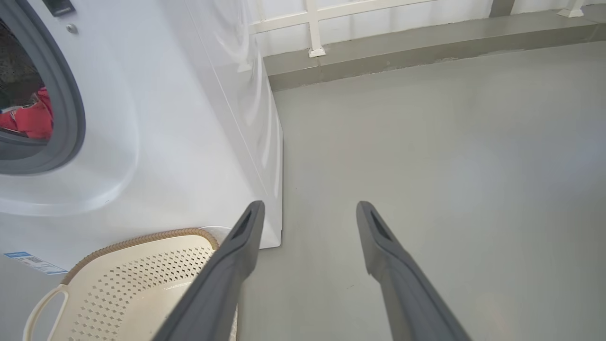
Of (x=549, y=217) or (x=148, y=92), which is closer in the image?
(x=148, y=92)

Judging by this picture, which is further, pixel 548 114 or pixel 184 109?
pixel 548 114

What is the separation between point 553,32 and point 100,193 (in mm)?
1619

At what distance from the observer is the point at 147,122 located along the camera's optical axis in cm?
26.1

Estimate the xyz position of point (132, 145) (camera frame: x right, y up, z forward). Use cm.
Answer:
(-21.6, 5.4, 29.0)

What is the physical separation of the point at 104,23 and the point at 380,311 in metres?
0.522

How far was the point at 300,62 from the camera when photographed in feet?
3.426

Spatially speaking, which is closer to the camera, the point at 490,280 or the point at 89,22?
the point at 89,22

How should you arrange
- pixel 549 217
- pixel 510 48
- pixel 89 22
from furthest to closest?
1. pixel 510 48
2. pixel 549 217
3. pixel 89 22

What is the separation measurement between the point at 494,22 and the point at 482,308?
4.272 ft

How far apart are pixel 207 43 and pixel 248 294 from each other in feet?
1.413

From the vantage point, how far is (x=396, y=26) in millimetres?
1139

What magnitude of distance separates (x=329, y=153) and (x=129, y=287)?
59.2cm

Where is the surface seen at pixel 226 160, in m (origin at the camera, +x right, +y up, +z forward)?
(-0.103, 0.037, 0.310)

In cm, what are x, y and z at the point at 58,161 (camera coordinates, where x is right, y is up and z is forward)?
(-34.6, 3.9, 31.6)

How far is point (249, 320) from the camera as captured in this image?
0.435 m

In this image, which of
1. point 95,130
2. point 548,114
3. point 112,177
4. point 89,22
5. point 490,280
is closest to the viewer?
point 89,22

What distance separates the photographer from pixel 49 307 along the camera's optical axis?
1.157 ft

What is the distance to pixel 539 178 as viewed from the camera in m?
0.531

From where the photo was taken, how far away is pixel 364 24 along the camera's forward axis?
3.698 feet

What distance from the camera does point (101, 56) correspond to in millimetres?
224

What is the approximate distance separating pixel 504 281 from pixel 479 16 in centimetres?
134.8

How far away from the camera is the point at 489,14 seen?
3.627 ft
